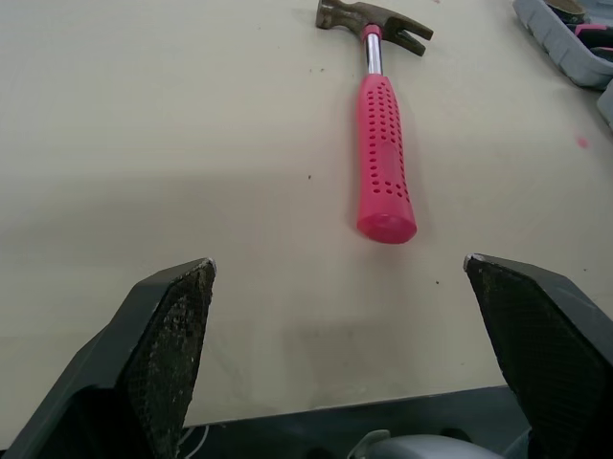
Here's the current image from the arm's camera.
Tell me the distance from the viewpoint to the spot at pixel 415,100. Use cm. It's about 20.2 cm away.
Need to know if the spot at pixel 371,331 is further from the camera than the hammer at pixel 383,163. No.
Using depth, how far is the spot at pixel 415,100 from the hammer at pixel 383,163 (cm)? 7.1 cm
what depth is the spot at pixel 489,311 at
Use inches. Estimated at 3.6 in.
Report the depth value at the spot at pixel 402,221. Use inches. 5.4 in from the camera.
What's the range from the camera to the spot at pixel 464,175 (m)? The depth is 0.176 m.
